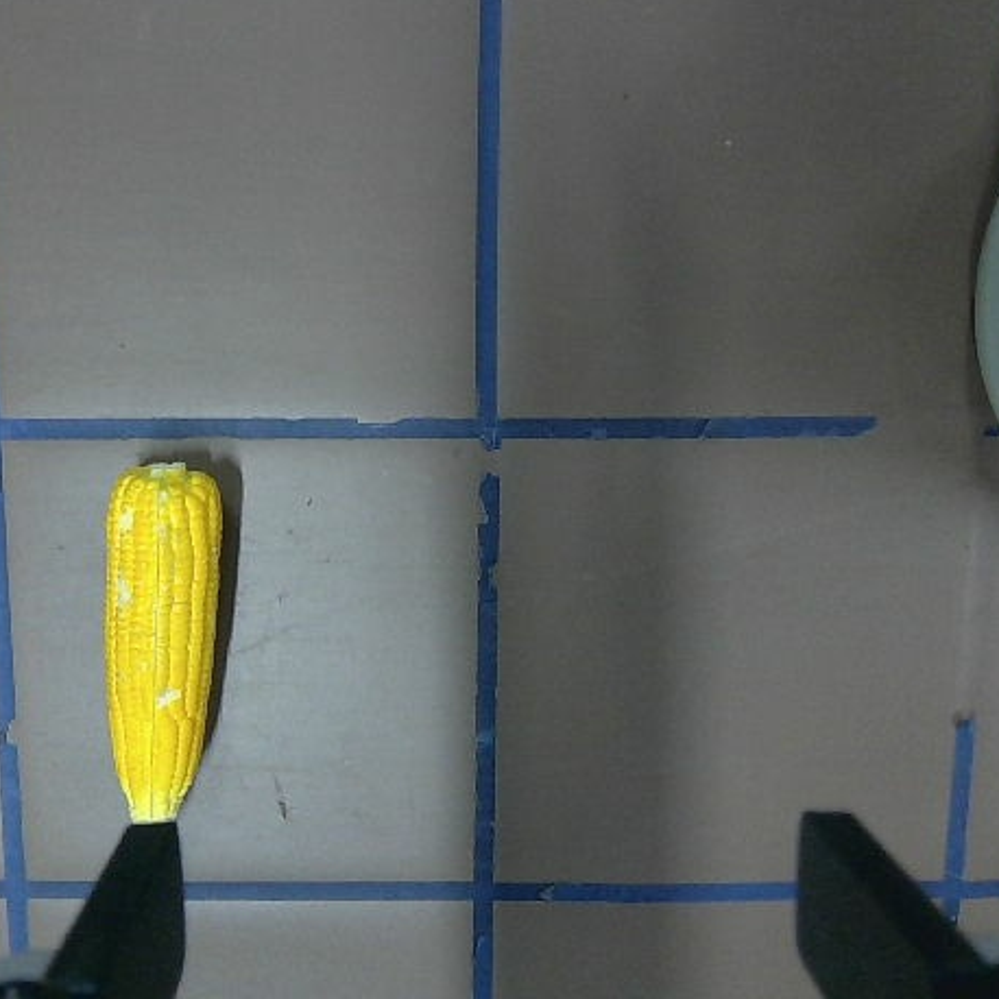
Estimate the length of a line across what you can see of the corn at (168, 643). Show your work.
True size ≈ 4.8 cm
Opposite edges: (104, 642), (211, 644)
Apparent size = √((211 - 104)² + (644 - 642)²) = 107 px
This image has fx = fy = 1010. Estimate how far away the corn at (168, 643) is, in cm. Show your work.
Distance = focal length · true size / apparent size = 1010 · 4.8 / 107 = 45.3 cm
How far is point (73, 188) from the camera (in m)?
0.465
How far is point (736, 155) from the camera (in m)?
0.462
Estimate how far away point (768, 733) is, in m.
0.504
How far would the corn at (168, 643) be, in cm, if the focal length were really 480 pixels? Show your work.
Distance = focal length · true size / apparent size = 480 · 4.8 / 107 = 21.5 cm
